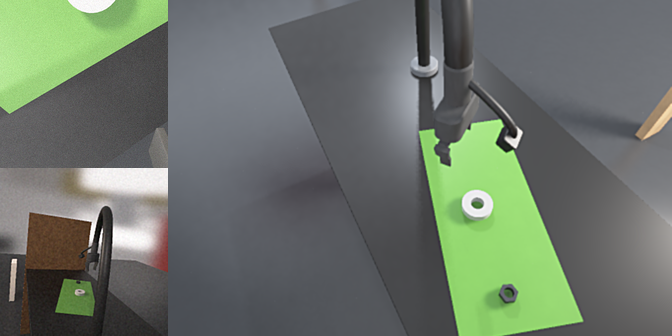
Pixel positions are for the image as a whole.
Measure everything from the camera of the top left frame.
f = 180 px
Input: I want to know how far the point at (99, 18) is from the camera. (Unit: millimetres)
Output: About 250 millimetres.
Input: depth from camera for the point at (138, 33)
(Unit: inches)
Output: About 10.2 inches.
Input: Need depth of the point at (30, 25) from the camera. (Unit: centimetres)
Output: About 26.1 centimetres.
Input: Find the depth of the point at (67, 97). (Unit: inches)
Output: About 13.1 inches.
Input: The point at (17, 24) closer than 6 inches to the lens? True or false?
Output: False.
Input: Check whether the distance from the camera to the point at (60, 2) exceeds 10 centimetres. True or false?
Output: True.
